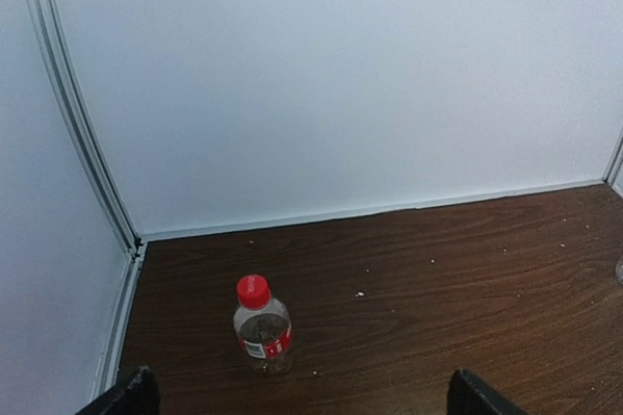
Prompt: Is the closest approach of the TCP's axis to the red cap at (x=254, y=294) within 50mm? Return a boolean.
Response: false

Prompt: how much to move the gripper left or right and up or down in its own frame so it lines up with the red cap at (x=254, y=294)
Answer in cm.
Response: left: 4.5 and down: 11.7

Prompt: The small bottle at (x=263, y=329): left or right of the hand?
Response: left

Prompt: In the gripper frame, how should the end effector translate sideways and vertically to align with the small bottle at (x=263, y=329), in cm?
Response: left: 4.0 and down: 16.6

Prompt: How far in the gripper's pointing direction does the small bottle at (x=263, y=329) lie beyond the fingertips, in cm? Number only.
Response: 20.3

